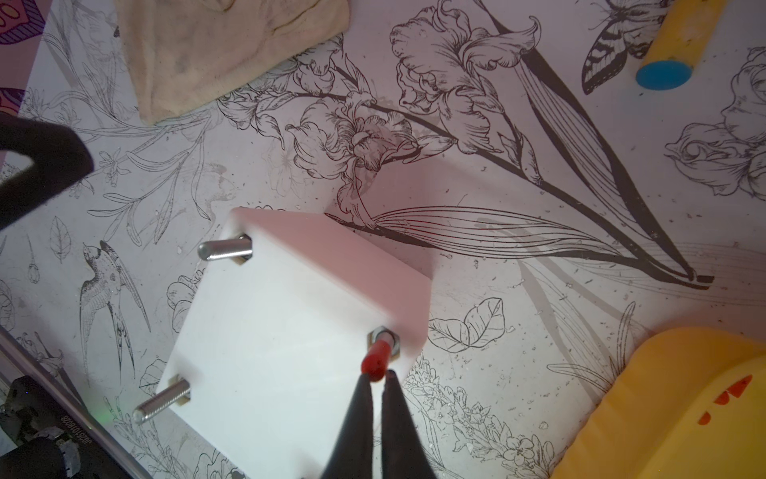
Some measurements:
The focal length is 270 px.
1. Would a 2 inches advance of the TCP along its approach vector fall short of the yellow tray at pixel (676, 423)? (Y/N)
N
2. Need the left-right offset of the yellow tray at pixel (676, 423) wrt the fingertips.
right: 5.8 inches
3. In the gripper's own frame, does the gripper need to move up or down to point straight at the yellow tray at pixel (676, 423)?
down
